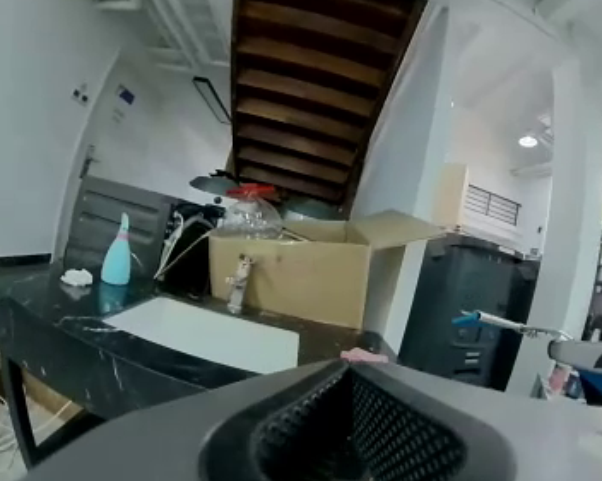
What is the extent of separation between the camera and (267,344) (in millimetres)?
597

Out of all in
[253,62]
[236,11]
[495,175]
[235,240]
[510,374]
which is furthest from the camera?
[495,175]

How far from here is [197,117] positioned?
357.9 cm

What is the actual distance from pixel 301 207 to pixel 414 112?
3.258 feet

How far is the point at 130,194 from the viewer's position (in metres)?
0.986

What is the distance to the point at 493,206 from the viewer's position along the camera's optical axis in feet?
10.937

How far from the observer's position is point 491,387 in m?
1.118

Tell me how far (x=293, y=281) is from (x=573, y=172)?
1534 millimetres

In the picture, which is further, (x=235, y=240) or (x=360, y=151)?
(x=360, y=151)

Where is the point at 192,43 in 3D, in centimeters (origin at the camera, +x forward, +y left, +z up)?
(209.6, 111.0, 187.0)

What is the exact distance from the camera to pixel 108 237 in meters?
0.990

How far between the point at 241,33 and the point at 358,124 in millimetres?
1203

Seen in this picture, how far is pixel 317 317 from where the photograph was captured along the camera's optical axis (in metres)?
0.849

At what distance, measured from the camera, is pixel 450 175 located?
222.5 centimetres

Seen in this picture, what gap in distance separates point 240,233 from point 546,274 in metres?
1.535

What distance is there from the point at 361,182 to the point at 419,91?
1.405 metres

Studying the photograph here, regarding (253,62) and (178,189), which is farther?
(178,189)

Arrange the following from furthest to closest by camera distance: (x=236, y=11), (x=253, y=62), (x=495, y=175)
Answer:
1. (x=495, y=175)
2. (x=253, y=62)
3. (x=236, y=11)

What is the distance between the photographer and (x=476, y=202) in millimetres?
3375

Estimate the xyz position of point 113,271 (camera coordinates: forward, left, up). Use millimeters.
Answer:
(673, 536, -86)

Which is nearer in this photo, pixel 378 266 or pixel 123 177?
pixel 378 266

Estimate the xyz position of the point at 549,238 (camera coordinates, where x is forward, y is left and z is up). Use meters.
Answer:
(1.008, -1.335, 0.009)

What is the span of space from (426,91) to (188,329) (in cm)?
153.3
